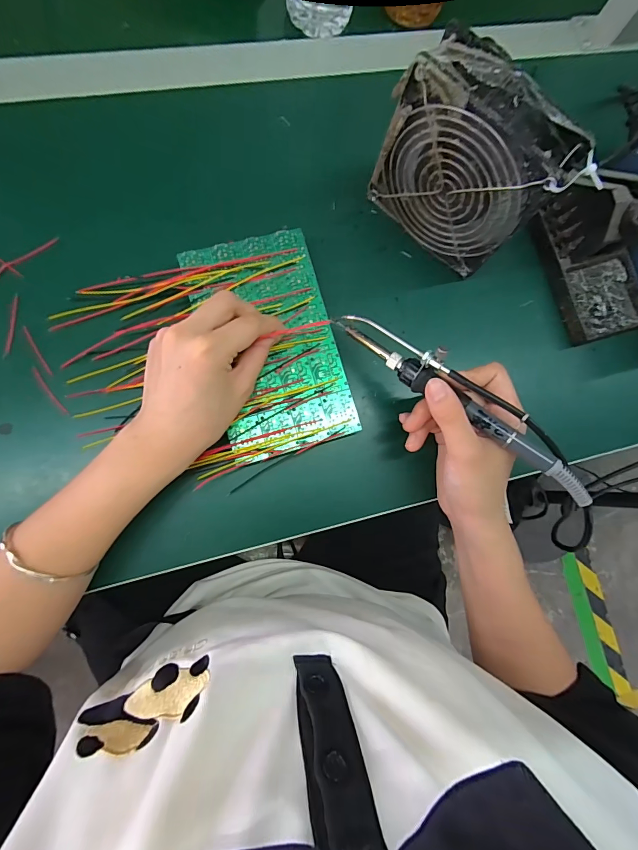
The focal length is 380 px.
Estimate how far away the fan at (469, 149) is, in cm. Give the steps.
Edge pixels: (445, 29), (596, 182)
Physical size ≈ 16.2 cm
Size in the image = √((596 − 445)² + (182 − 29)²) = 215 px
Distance = focal length × physical size ÷ size in the image = 380 × 16.2 ÷ 215 = 28.6 cm
